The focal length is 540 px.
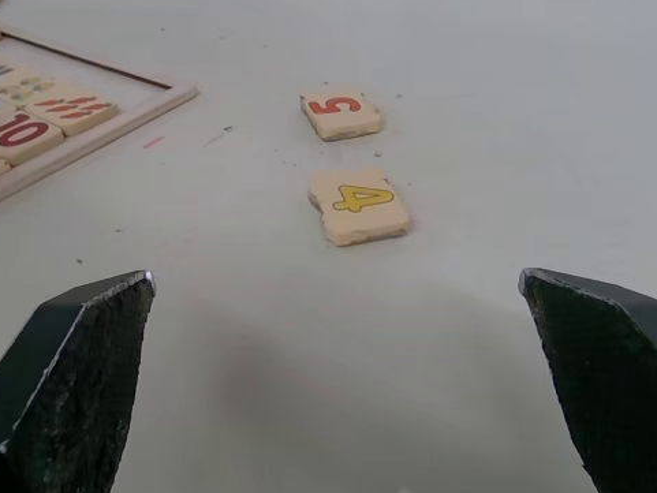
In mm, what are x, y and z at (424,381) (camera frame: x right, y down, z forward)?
(22, 32, 129)

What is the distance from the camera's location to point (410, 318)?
14.6 centimetres

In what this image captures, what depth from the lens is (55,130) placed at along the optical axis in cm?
21.6

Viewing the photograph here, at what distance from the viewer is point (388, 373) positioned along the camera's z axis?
0.431 ft

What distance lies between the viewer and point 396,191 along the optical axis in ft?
0.629

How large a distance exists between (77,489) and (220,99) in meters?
0.208

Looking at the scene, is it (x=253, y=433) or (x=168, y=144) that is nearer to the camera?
(x=253, y=433)

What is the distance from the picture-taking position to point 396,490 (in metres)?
0.110

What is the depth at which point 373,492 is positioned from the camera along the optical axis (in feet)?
0.358

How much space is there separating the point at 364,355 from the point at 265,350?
2.5cm

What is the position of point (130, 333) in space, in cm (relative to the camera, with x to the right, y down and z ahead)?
(-3.4, 1.5, 8.8)

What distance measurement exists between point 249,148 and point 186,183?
32 millimetres

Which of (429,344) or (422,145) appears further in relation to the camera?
(422,145)

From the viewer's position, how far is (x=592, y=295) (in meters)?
0.083

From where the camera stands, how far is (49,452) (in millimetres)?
59

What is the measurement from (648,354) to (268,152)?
16.3 centimetres

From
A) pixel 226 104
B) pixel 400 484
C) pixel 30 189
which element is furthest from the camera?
pixel 226 104

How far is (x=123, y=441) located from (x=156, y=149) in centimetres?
15.6

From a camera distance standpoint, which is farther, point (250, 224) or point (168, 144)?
point (168, 144)

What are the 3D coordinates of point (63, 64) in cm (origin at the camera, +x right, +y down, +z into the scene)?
(-14.2, -9.8, 27.6)

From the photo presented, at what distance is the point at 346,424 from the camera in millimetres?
121

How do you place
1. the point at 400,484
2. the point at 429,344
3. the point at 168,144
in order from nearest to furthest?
the point at 400,484, the point at 429,344, the point at 168,144

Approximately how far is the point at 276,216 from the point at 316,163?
0.119 feet
